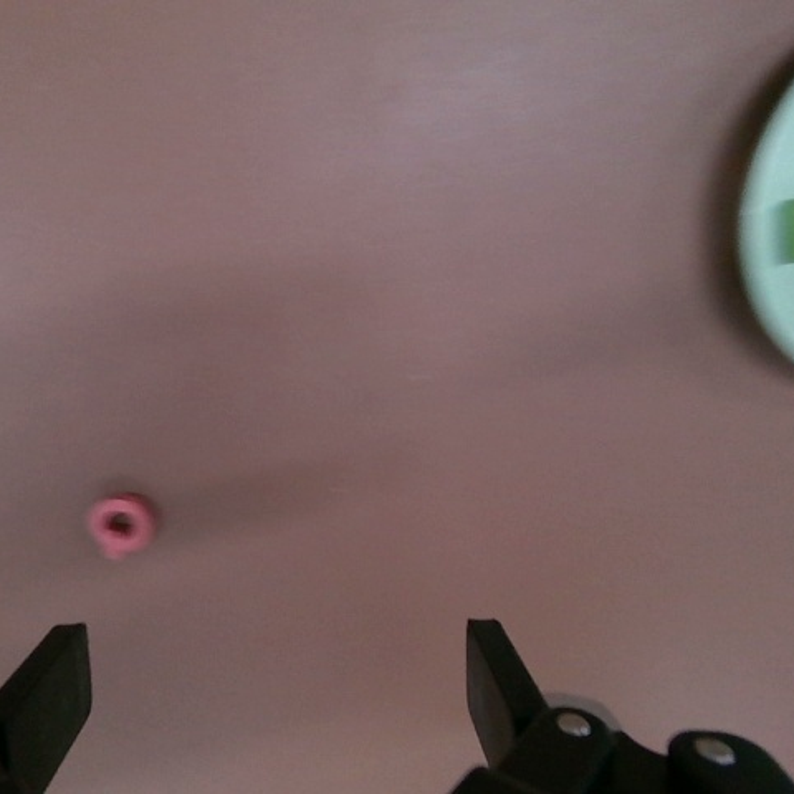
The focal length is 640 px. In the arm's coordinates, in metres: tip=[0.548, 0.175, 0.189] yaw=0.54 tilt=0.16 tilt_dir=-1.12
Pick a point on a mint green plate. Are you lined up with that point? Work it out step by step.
Mint green plate: at (791, 222)
Going straight down, the gripper lands at: (301, 412)
Error right in the picture ≈ 0.247 m
Error up in the picture ≈ 0.098 m
Picture right, in the arm's axes = (cos(yaw), sin(yaw)) = (cos(0.54), sin(0.54)) = (0.858, 0.514)
Picture up, in the arm's axes = (-sin(yaw), cos(yaw)) = (-0.514, 0.858)
Move = error right · picture right + error up · picture up = 0.247 · (0.858, 0.514) + 0.098 · (-0.514, 0.858) = (0.162, 0.211) m
Target = tip + move = (0.548, 0.175) + (0.162, 0.211) = (0.710, 0.386) m
Length of the move = √(0.162² + 0.211²) = 0.266 m
Lined up (within 0.02 m)? 0.266 ≥ 0.02, so no
